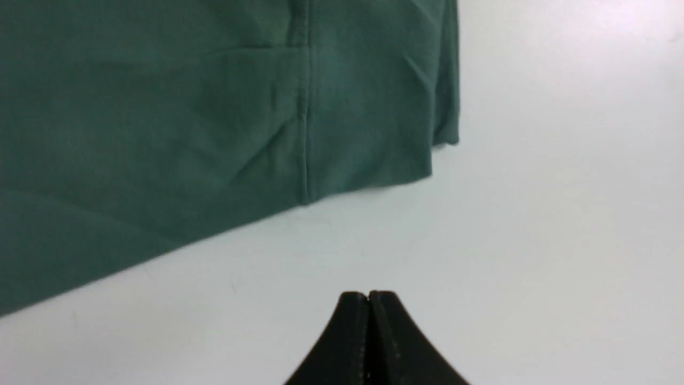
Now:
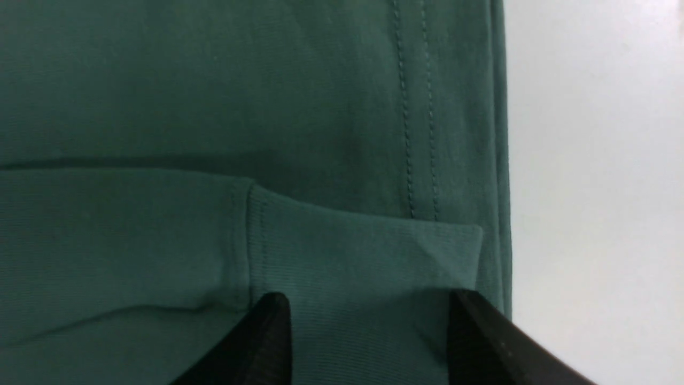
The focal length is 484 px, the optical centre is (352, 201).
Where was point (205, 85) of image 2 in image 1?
out of view
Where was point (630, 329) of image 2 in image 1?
[515, 95]
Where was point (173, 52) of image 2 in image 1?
out of view
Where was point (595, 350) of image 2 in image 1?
[496, 109]
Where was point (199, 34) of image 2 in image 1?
out of view
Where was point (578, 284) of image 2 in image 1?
[486, 66]
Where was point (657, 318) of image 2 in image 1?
[529, 89]
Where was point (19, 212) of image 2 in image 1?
out of view
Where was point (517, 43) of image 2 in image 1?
out of view
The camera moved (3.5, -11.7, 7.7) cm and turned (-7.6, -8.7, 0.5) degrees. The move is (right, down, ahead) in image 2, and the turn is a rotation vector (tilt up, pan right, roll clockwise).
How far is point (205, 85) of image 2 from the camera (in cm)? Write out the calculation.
Match in image 1: out of view, so can't triangulate
Estimated depth ≈ 11.6 cm
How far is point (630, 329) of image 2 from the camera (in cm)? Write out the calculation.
Match in image 1: (515, 95)
Lens distortion: small
With the camera's turn undone = (515, 95) rotated by (7.6, 8.7, -0.5) degrees = (610, 13)
Parallax in y = 13 − 329 = -316 px
Pixels from centre = 13 − 201 = -188 px
Depth = (focal length × move down − pixels from centre × move ahead) / parallax = (484 × (-11.7) − (-188) × 7.7) / (-316) = (-5662.8 − (-1447.6)) / (-316) = -4215.2 / (-316) = 13.3 cm
